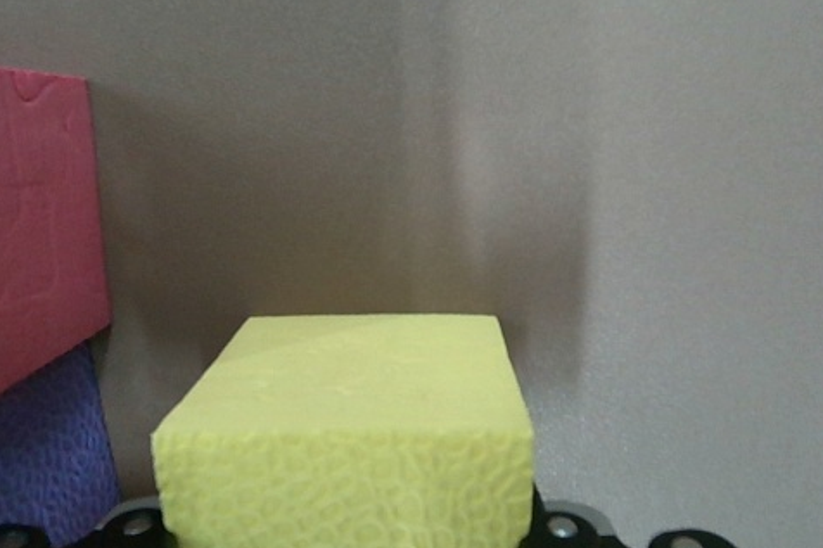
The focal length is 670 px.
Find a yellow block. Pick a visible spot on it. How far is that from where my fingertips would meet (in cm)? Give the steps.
Where the fingertips would meet: pixel (367, 488), depth ~ 16.4 cm
Yellow block: pixel (344, 462), depth ~ 10.4 cm
Forward = object depth - fingertip depth = 10.4 - 16.4 = -6.0 cm
Right of the fingertips ~ 0.0 cm
Down from the fingertips ~ -2.7 cm
Distance = sqrt(forward**2 + right**2 + down**2) = sqrt((-6.0)**2 + 0.0**2 + (-2.7)**2) = 6.6 cm
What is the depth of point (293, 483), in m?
0.105
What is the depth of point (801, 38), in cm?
14.9
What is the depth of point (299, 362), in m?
0.133
